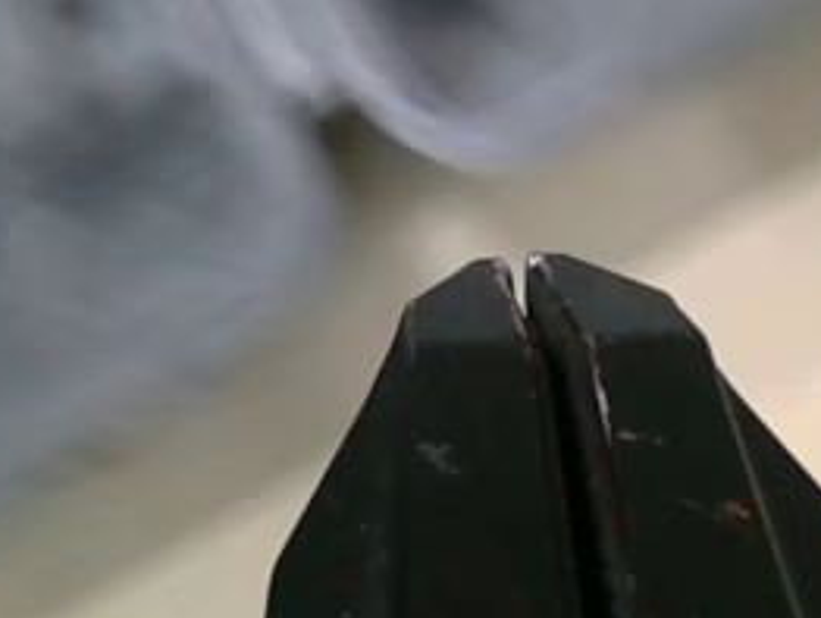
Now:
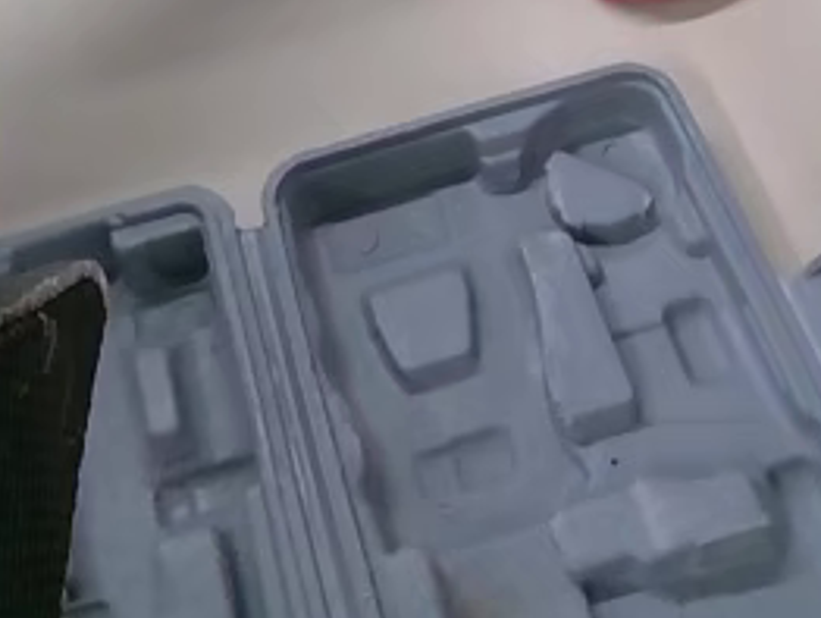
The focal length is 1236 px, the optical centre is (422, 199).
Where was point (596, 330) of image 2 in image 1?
out of view
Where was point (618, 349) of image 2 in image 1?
out of view
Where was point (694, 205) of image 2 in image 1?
out of view
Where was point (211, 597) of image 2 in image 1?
out of view
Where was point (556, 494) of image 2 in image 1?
out of view
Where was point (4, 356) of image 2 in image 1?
on the gripper
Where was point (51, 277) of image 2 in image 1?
on the gripper
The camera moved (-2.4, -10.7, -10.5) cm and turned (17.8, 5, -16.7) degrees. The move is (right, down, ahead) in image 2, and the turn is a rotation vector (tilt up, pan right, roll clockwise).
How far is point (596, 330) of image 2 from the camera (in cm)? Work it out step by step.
Same point in image 1: out of view, so can't triangulate
Depth ≈ 31.4 cm
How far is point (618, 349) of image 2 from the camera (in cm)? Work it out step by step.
Same point in image 1: out of view, so can't triangulate
Depth ≈ 31.5 cm
